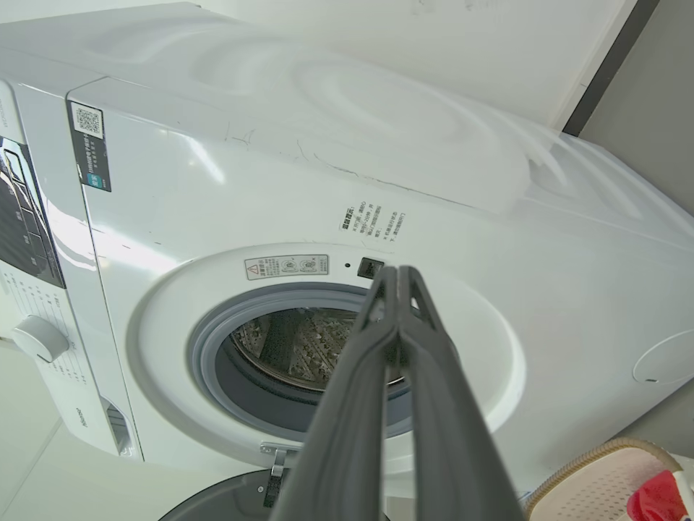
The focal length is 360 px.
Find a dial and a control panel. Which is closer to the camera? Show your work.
Dial: pixel (39, 339), depth ≈ 37.2 cm
Control panel: pixel (5, 202), depth ≈ 29.2 cm
Comparison: 29.2 < 37.2
Closer to the camera: control panel
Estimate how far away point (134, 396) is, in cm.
45.5
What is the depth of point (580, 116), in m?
0.836
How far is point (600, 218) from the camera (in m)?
0.379
